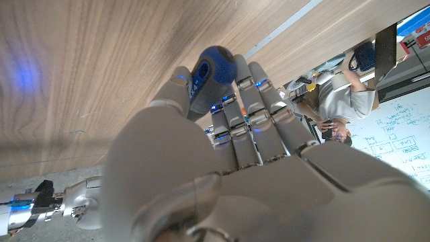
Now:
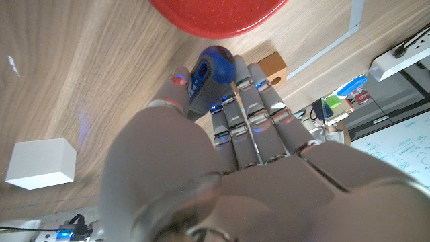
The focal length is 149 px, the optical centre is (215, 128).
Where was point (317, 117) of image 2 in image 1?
[358, 67]
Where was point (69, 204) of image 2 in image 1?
[55, 166]
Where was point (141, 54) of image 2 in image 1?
out of view
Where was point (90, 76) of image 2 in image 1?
out of view
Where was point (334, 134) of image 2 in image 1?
[362, 94]
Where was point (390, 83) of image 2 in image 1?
out of view
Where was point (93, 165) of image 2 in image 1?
[51, 114]
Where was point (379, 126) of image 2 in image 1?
[417, 85]
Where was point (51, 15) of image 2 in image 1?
out of view
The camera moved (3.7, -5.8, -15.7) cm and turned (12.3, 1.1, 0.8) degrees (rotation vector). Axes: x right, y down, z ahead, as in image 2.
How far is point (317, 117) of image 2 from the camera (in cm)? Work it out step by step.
In image 1: (358, 67)
Lens distortion: small, but non-square pixels can throw off triangulation
Estimated depth ≈ 93.3 cm
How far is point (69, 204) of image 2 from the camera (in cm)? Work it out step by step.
In image 1: (55, 166)
Lens distortion: small, but non-square pixels can throw off triangulation
Estimated depth ≈ 68.0 cm
